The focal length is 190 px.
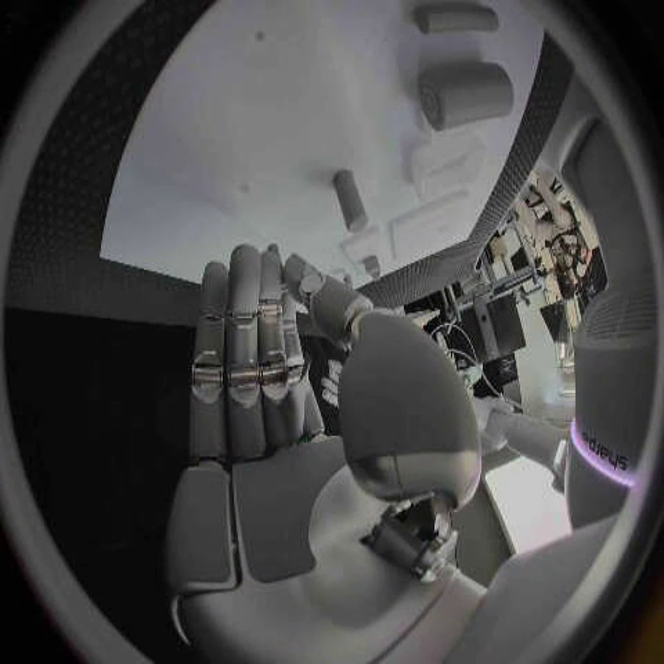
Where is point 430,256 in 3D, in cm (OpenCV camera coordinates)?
(22.1, -12.6, 34.7)

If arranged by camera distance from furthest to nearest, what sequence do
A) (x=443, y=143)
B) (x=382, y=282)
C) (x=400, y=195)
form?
(x=382, y=282)
(x=400, y=195)
(x=443, y=143)

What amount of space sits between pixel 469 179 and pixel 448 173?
41 mm

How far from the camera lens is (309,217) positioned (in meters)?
0.16

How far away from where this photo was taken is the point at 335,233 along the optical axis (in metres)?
0.20

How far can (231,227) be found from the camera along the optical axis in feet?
0.46

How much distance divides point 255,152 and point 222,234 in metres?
0.08

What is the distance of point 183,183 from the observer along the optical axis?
0.280 feet

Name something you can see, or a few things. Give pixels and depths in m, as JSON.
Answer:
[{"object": "peg", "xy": [350, 197], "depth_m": 0.115}, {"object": "board", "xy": [249, 152], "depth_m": 0.087}]

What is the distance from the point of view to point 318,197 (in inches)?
5.50

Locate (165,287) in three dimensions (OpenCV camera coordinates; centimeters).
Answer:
(-20.8, -4.5, 18.1)

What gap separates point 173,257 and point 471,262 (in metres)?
0.68

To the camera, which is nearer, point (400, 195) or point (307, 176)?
point (307, 176)

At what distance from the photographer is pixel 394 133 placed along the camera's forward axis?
4.08 inches

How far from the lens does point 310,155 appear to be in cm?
10.3

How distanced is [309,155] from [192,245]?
0.13 meters

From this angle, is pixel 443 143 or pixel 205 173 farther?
pixel 443 143

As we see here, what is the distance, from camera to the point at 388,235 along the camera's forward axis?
9.13 inches
